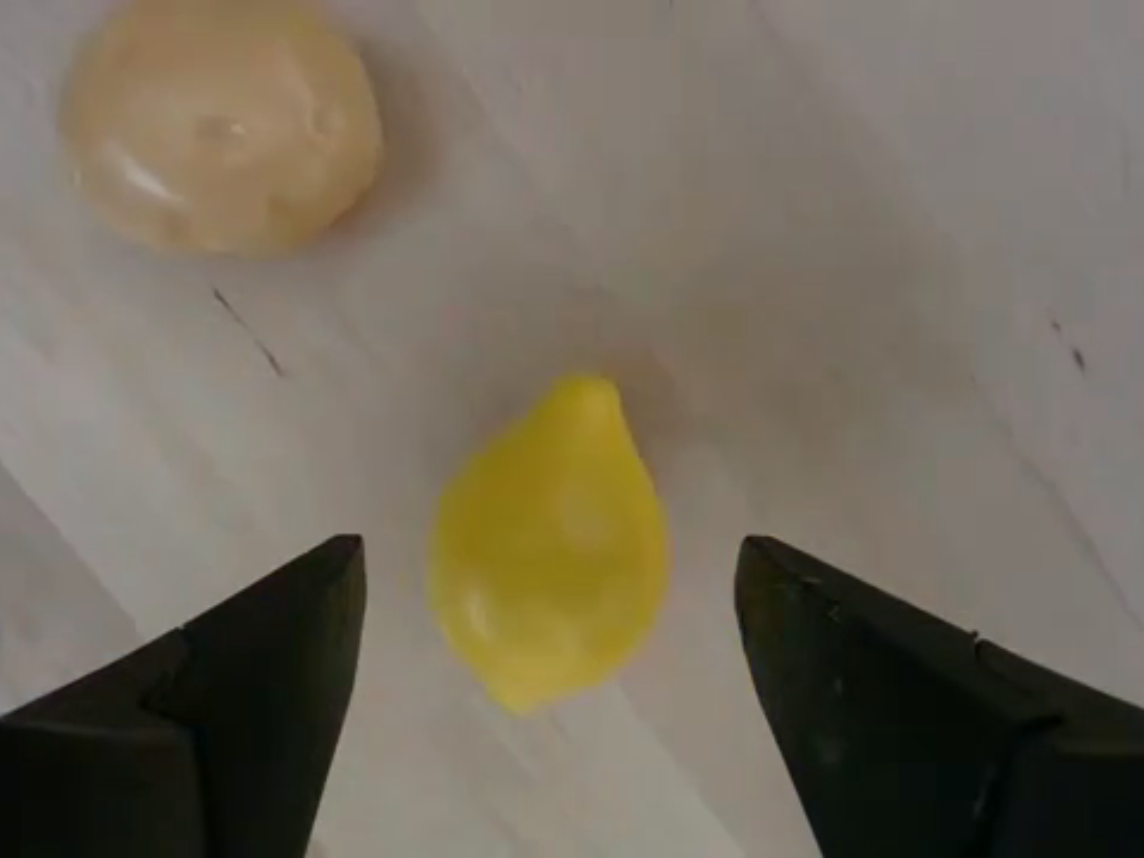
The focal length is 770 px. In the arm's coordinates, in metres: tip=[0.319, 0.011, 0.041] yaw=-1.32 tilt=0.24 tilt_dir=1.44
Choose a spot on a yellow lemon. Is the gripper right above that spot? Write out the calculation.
Yellow lemon: at (549, 573)
Going straight down, the gripper lands at: (568, 536)
Offset right in the picture ~ -0.002 m
Offset up in the picture ~ -0.006 m
Picture right, in the arm's axes = (cos(yaw), sin(yaw)) = (cos(-1.32), sin(-1.32)) = (0.248, -0.969)
Picture up, in the arm's axes = (-sin(yaw), cos(yaw)) = (0.969, 0.248)
Move = offset right * picture right + offset up * picture up = -0.002 * (0.248, -0.969) + (-0.006) * (0.969, 0.248) = (-0.006, 0.000) m
Goal = tip + move = (0.319, 0.011) + (-0.006, 0.000) = (0.313, 0.011) m
Length of the move = sqrt((-0.006)**2 + 0.000**2) = 0.006 m
Lined up (within 0.02 m)? 0.006 < 0.02, so yes
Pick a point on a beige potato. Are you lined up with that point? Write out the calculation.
Beige potato: at (225, 125)
Going straight down, the gripper lands at: (568, 536)
Offset right in the picture ~ -0.053 m
Offset up in the picture ~ 0.062 m
Picture right, in the arm's axes = (cos(yaw), sin(yaw)) = (cos(-1.32), sin(-1.32)) = (0.248, -0.969)
Picture up, in the arm's axes = (-sin(yaw), cos(yaw)) = (0.969, 0.248)
Move = offset right * picture right + offset up * picture up = -0.053 * (0.248, -0.969) + 0.062 * (0.969, 0.248) = (0.047, 0.067) m
Goal = tip + move = (0.319, 0.011) + (0.047, 0.067) = (0.366, 0.078) m
Length of the move = sqrt(0.047**2 + 0.067**2) = 0.082 m
Lined up (within 0.02 m)? 0.082 >= 0.02, so no
